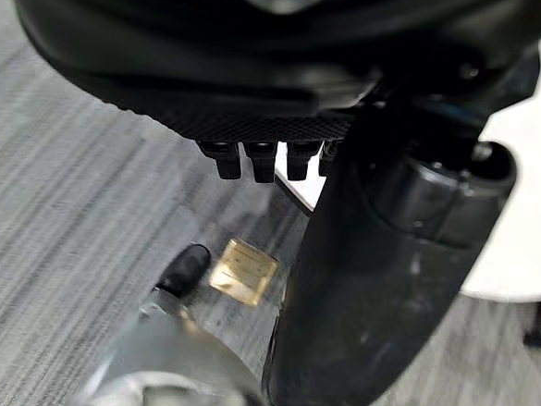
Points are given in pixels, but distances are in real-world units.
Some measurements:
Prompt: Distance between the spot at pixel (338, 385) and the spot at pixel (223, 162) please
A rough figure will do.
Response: As the crow flies, the spot at pixel (338, 385) to the spot at pixel (223, 162) is 12 cm.

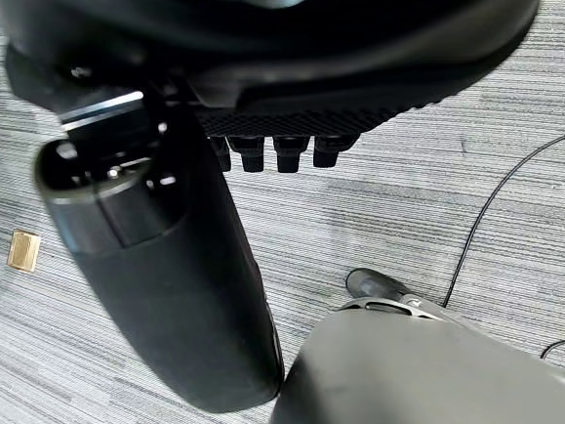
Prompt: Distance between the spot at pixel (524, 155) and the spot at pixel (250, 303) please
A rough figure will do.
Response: As the crow flies, the spot at pixel (524, 155) to the spot at pixel (250, 303) is 65 cm.

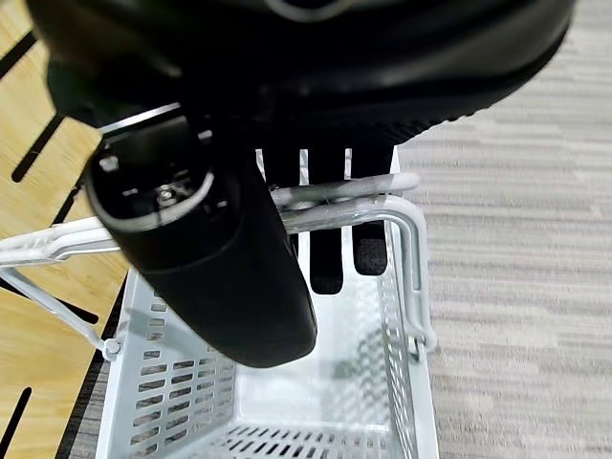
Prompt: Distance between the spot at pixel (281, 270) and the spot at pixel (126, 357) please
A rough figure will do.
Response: As the crow flies, the spot at pixel (281, 270) to the spot at pixel (126, 357) is 28 cm.

